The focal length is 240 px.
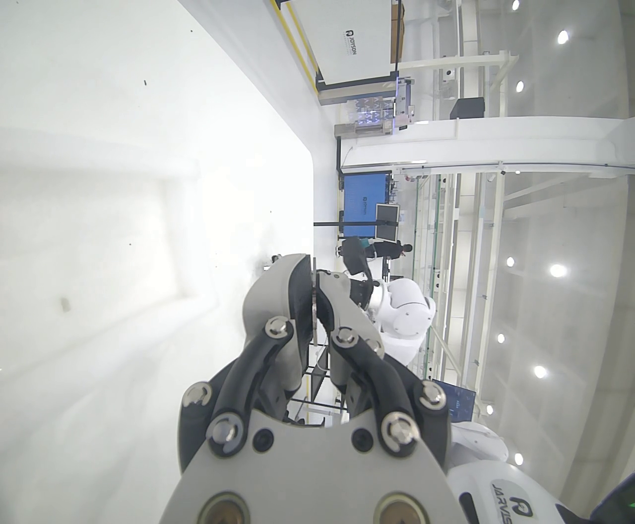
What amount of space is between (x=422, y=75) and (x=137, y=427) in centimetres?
596.9

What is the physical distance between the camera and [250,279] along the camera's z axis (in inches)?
17.37

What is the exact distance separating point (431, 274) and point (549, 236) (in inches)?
98.55

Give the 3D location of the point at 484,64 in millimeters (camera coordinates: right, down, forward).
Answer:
(2946, -3623, 3761)

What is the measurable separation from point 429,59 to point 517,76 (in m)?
1.703

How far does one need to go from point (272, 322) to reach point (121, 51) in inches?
11.15

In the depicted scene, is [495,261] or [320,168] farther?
[495,261]

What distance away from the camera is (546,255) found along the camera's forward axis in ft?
13.408

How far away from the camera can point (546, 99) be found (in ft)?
11.549

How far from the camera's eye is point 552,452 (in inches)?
143.16

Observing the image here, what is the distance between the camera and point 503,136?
353.0 centimetres

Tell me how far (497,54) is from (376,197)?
11.287ft

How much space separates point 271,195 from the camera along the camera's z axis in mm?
506

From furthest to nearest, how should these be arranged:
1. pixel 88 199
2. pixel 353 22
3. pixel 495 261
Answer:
pixel 495 261 > pixel 353 22 > pixel 88 199

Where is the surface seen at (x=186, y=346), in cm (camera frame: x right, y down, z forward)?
(-16.0, 9.1, 29.0)

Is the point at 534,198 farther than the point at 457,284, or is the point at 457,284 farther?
the point at 457,284

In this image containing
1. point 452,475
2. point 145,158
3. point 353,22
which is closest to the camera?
point 145,158

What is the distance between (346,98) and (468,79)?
9.475ft

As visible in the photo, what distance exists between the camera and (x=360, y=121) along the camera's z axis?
155.61 inches

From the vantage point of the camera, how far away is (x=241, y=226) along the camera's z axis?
0.399 m

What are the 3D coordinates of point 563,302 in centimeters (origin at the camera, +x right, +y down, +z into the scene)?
(427.5, 49.2, 376.7)

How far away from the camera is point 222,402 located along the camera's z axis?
6.7 centimetres
